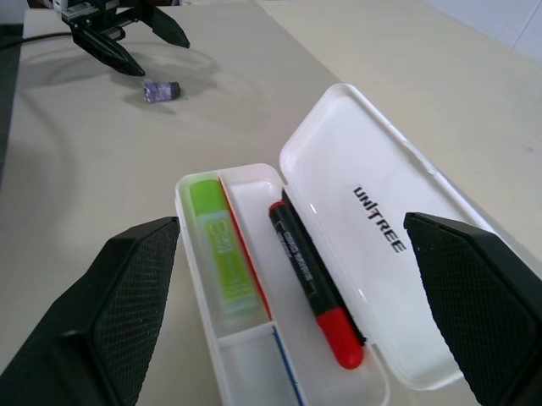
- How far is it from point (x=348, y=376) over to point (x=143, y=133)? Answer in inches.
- 10.9 inches
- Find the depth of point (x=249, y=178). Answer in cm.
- 29.7 centimetres
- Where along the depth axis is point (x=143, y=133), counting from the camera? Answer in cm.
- 33.0 centimetres
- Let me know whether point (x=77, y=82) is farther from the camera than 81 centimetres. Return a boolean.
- false
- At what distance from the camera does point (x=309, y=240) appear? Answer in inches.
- 9.3 inches
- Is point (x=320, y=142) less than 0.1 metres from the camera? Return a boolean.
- false
